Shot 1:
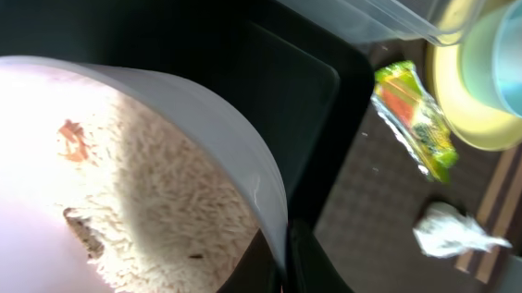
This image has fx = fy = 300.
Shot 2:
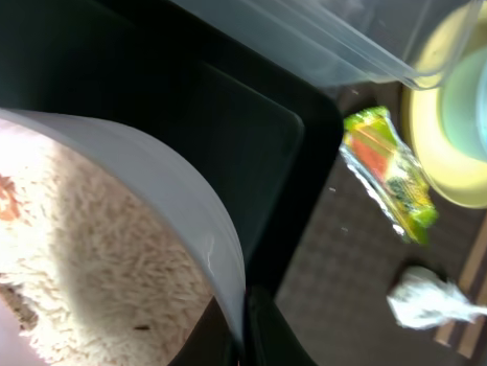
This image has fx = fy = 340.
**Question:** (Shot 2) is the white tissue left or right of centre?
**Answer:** right

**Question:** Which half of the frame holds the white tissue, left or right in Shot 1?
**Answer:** right

